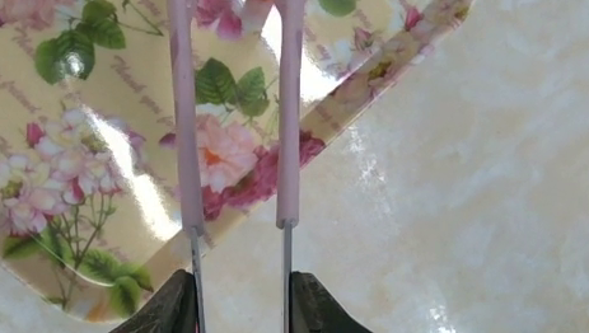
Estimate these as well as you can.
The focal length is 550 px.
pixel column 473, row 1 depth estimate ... 212 mm
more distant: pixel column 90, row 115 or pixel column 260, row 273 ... pixel column 260, row 273
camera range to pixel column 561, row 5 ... 239 mm
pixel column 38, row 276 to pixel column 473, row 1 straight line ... 197 mm
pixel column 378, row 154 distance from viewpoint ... 240 mm
